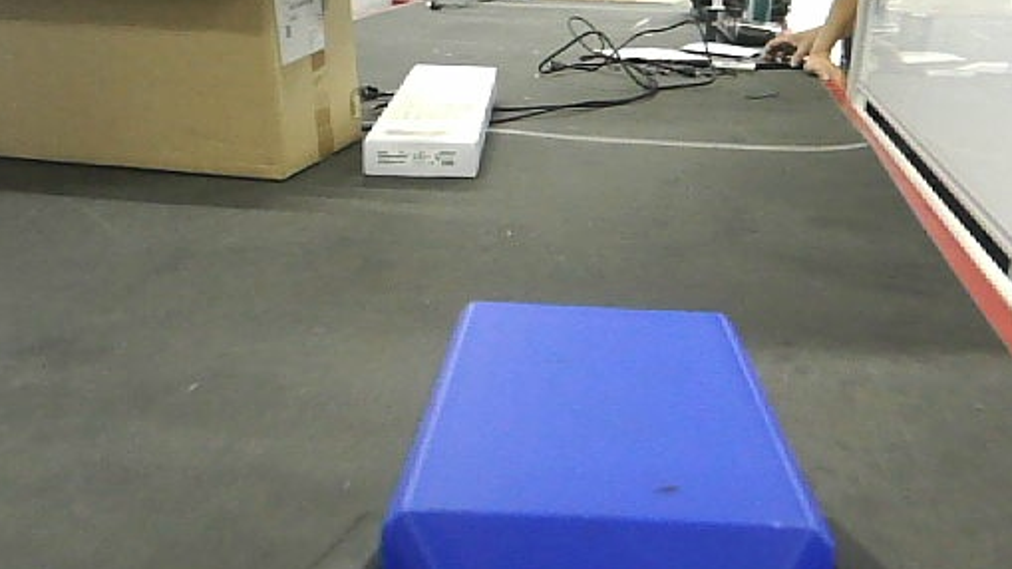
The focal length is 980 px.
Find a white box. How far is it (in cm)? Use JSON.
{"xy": [430, 134], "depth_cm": 124.6}
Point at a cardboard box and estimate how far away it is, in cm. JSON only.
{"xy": [221, 74], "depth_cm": 113.2}
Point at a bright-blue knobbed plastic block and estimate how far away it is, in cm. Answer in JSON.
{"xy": [607, 534], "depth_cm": 9.7}
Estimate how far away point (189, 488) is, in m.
0.578
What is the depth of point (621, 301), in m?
0.880
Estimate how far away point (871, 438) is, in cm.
65.8
